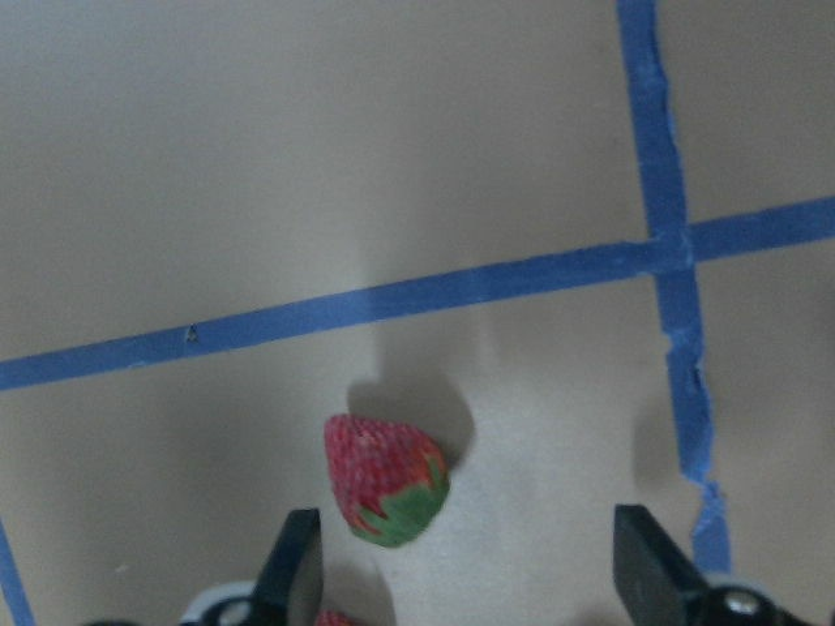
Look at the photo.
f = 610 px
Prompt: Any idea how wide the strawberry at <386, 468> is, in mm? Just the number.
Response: 30

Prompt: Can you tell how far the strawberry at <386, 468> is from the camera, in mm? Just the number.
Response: 150

